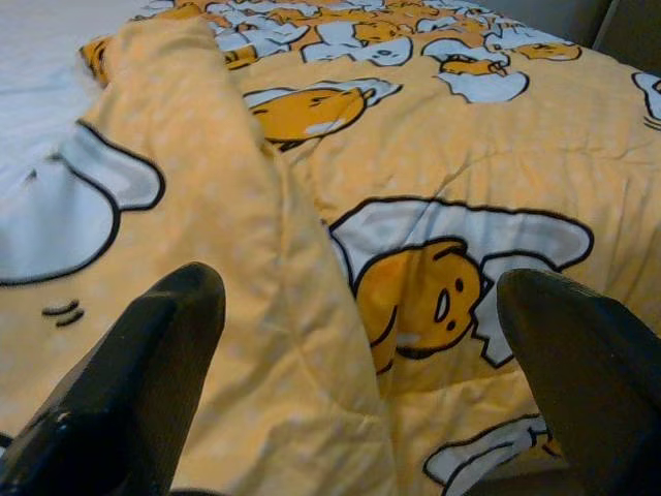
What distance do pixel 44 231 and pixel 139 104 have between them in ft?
0.459

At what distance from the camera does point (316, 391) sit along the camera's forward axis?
0.287m

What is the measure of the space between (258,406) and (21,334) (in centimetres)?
15.6

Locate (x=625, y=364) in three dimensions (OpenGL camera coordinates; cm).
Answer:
(4.6, -1.8, -6.4)

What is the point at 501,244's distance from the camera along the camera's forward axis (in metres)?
0.378

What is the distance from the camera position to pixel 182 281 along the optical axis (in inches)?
3.48

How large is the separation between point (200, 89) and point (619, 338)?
389 mm

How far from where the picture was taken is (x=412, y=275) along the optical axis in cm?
36.8

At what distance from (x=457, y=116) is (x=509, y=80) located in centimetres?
15.4

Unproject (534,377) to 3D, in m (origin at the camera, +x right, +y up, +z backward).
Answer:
(0.045, -0.029, -0.091)

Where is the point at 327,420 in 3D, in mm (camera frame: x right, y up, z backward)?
(-1, -118, -284)

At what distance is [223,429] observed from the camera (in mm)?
264

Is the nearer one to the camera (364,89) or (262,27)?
(364,89)

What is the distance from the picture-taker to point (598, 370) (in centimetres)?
6.9

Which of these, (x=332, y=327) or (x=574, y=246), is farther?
(x=574, y=246)

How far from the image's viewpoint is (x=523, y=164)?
0.407 m

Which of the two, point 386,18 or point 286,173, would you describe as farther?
point 386,18

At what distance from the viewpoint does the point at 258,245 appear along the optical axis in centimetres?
31.5

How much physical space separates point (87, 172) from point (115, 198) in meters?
0.035

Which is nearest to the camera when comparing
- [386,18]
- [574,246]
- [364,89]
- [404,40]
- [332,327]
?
[332,327]

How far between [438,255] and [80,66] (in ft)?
1.916

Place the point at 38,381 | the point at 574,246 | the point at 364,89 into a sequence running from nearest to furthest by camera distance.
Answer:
1. the point at 38,381
2. the point at 574,246
3. the point at 364,89

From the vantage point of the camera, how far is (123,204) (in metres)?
0.338
